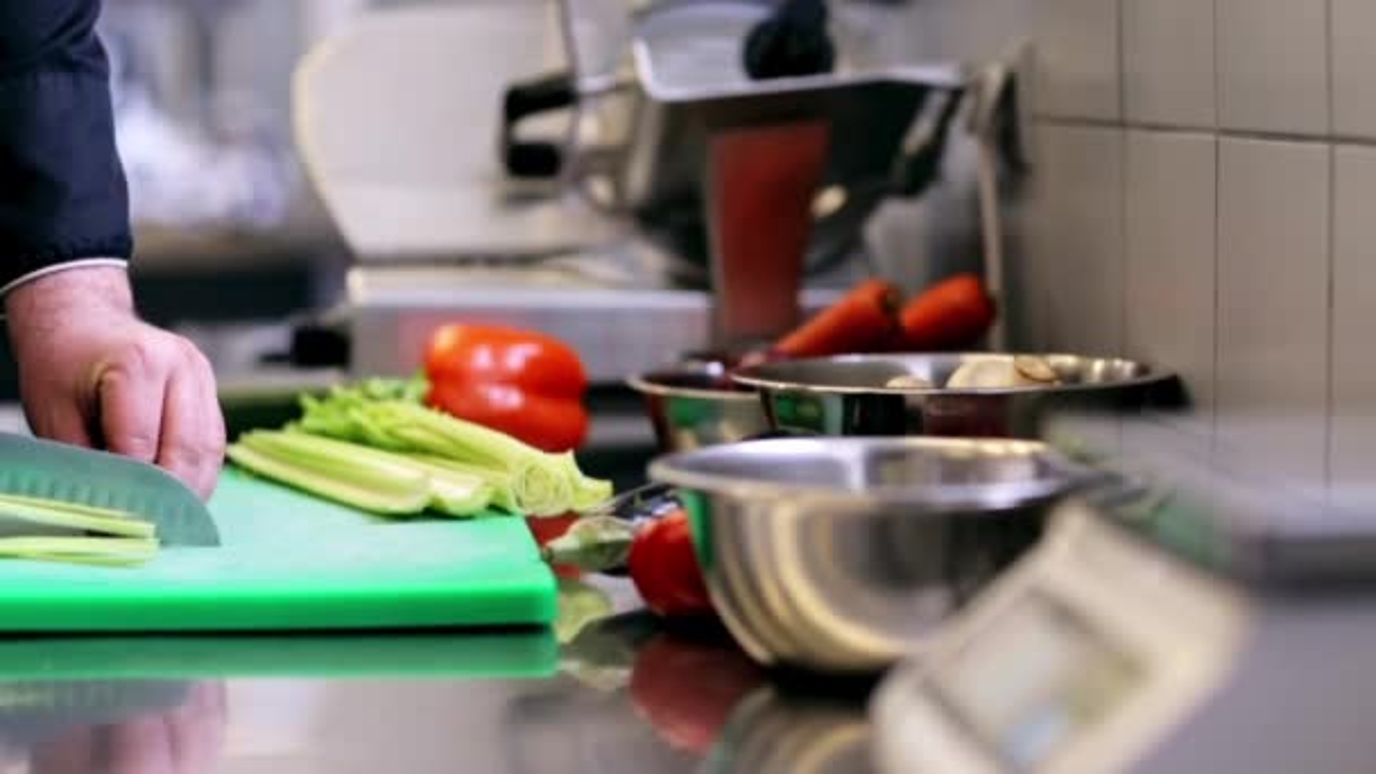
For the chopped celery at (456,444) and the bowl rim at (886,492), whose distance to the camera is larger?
The chopped celery.

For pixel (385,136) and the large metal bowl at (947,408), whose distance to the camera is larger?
Pixel (385,136).

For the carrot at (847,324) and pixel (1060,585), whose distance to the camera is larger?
The carrot at (847,324).

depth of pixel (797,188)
About 254 cm.

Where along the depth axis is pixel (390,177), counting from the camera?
About 291 cm.

